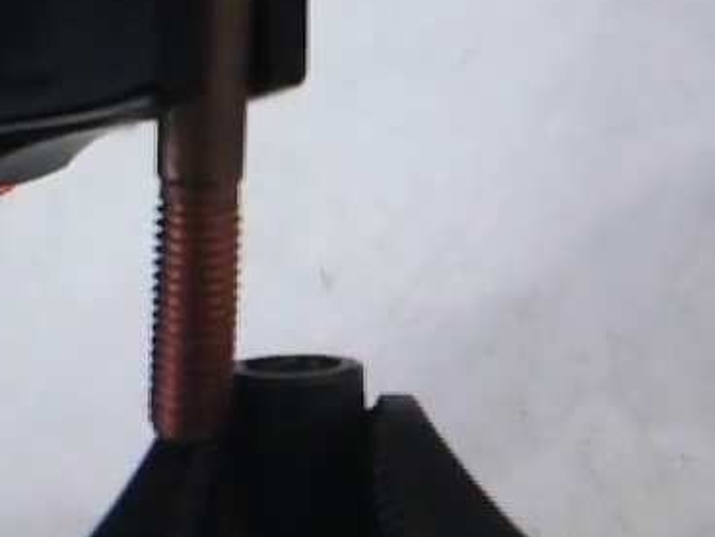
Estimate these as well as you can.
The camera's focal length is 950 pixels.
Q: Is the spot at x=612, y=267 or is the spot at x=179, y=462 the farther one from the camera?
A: spot at x=612, y=267
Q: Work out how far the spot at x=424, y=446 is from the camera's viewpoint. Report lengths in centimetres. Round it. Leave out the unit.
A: 11
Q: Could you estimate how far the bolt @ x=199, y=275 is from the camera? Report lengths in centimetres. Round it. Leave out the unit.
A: 10
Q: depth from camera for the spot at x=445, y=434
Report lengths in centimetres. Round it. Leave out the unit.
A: 37
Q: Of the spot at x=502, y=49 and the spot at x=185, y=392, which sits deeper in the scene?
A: spot at x=502, y=49
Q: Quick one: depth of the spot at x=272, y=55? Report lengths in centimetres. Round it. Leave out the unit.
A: 10
